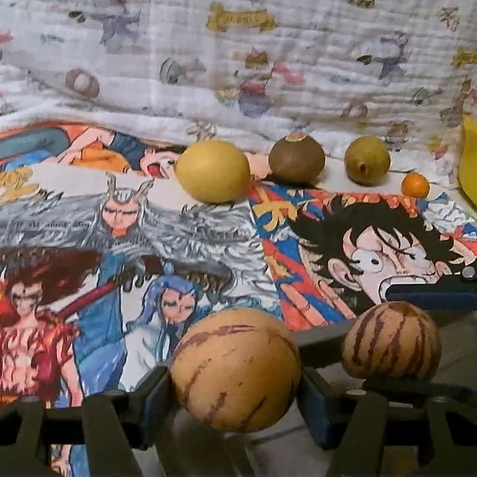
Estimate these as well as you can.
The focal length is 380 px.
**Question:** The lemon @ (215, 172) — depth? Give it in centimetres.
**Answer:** approx. 30.2 centimetres

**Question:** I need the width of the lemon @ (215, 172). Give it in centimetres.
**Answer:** approx. 6.4 centimetres

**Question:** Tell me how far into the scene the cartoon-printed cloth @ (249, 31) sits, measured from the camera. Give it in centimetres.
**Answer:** approx. 32.4 centimetres

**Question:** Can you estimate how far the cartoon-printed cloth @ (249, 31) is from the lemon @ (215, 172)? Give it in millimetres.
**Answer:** approx. 166 millimetres

